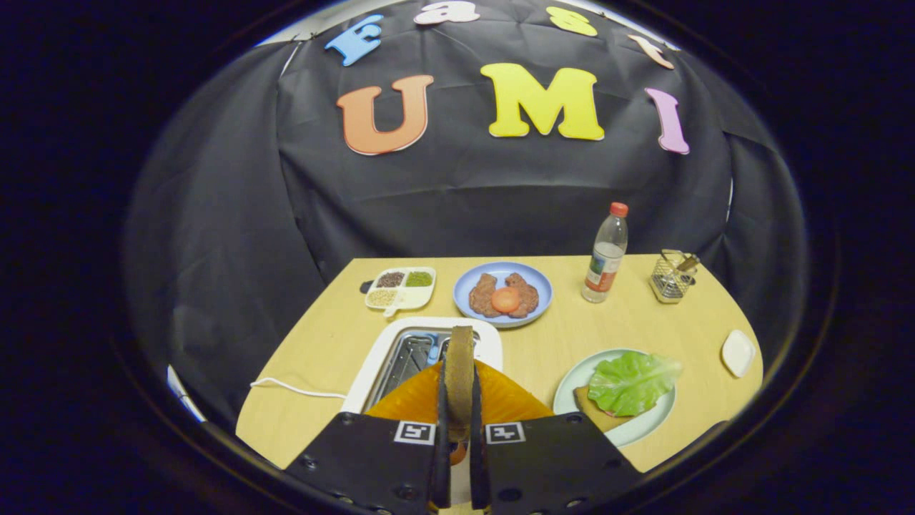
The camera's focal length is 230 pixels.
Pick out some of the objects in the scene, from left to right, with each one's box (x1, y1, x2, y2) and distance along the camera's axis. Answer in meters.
white divided tray: [365, 267, 436, 318]; 0.515 m
blue plate: [453, 262, 553, 328]; 0.538 m
brown meat patty: [469, 273, 502, 318]; 0.487 m
orange tomato slice: [491, 287, 520, 313]; 0.465 m
brown meat patty: [505, 273, 539, 318]; 0.479 m
clear plastic bottle: [581, 202, 628, 303]; 0.376 m

